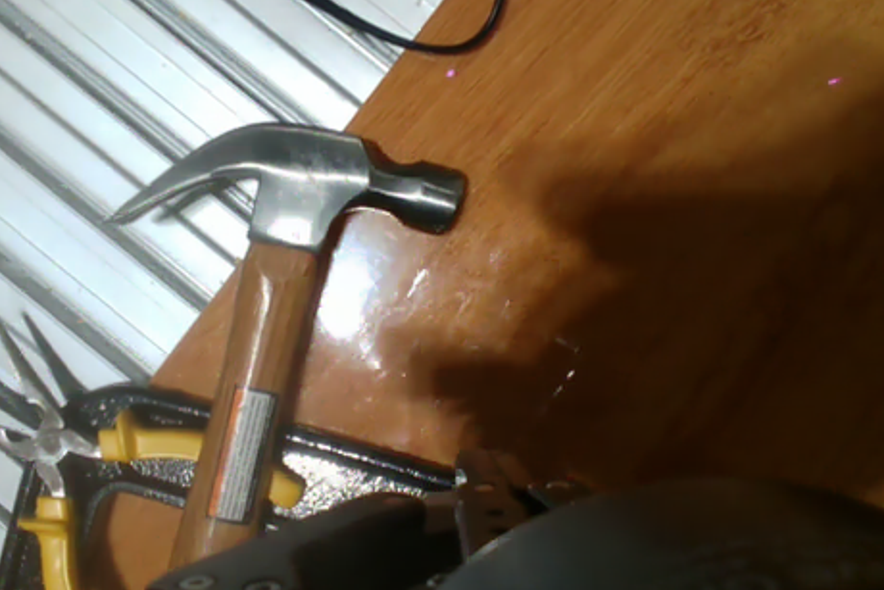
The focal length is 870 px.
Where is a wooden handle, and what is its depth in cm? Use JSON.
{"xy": [266, 344], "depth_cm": 35.5}
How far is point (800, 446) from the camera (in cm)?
37.8
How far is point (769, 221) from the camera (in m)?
0.376
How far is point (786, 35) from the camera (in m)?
0.373
